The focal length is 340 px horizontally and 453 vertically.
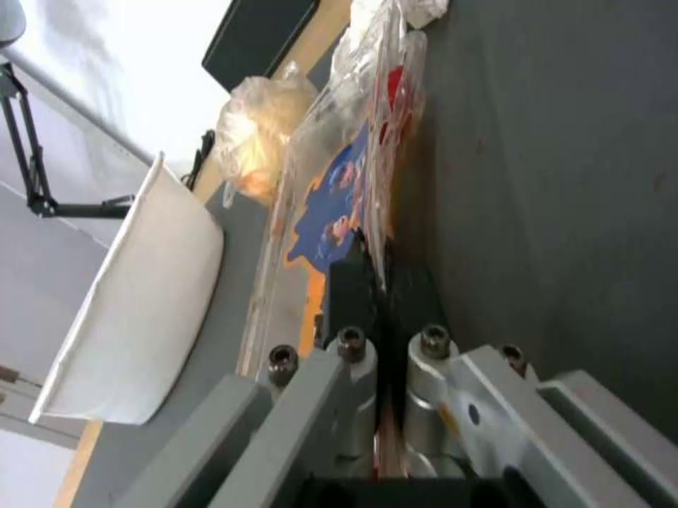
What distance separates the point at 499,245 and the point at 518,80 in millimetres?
60

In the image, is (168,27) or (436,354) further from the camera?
(168,27)

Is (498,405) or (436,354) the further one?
(436,354)

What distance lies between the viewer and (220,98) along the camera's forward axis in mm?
776

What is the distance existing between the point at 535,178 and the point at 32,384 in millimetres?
1164

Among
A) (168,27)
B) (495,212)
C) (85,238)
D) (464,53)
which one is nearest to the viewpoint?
(495,212)

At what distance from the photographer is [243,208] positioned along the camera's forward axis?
370 millimetres

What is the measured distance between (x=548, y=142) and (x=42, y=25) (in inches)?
38.98

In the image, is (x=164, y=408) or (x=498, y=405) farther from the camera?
(x=164, y=408)

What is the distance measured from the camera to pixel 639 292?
8.8 centimetres

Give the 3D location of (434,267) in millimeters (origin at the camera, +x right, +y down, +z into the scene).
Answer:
(38, 3, 140)

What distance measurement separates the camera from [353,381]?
0.086 meters

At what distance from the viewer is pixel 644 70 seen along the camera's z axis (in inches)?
4.21

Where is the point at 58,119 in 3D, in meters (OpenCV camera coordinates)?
(-0.696, -0.255, 0.839)

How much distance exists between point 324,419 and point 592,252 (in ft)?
0.281

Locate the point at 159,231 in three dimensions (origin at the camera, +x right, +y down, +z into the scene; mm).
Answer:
(-160, -17, 303)

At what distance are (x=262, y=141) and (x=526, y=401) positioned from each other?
23.1cm

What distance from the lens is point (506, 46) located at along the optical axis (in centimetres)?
15.7

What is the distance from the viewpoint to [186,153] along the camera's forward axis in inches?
35.78

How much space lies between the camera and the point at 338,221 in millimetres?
161

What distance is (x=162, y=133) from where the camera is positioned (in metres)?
0.877

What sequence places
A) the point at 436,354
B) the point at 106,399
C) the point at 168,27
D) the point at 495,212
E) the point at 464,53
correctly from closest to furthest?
the point at 436,354
the point at 495,212
the point at 464,53
the point at 106,399
the point at 168,27

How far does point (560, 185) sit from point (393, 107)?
7.1 centimetres
